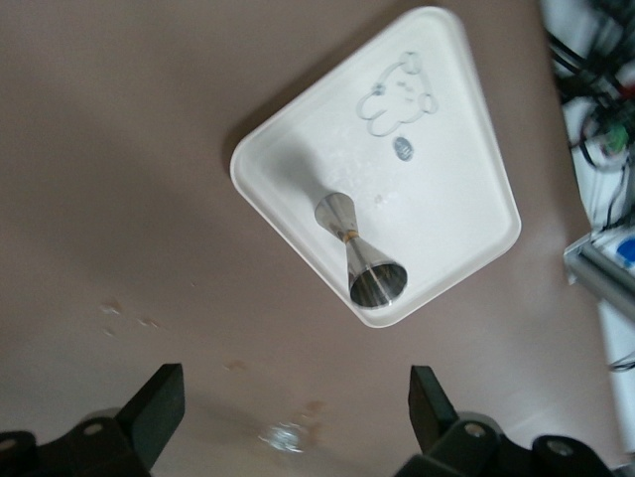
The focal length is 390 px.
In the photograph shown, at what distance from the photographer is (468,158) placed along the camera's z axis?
1.282 ft

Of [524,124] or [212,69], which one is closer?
[212,69]

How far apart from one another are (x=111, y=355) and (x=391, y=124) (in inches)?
14.84

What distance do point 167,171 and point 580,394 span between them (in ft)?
3.157

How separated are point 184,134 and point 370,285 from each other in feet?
0.617

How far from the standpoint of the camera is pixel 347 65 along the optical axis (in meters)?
0.306

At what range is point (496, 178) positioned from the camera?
0.415 metres

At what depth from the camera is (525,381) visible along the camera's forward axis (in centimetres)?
72.7

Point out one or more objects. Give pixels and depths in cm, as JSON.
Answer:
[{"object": "tray", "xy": [455, 149], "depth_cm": 38.0}]

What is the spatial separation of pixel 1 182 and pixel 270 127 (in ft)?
0.682

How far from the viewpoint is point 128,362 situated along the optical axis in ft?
1.405

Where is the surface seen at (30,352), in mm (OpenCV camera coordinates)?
(-292, 110, 384)

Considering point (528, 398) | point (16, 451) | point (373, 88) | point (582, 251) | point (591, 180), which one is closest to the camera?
point (16, 451)

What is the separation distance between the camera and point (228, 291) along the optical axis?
1.342 ft

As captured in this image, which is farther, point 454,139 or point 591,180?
point 591,180

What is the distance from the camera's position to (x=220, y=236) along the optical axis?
367mm

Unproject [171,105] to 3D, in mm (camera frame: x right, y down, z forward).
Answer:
(-113, -103, 289)

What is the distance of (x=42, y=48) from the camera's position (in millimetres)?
249
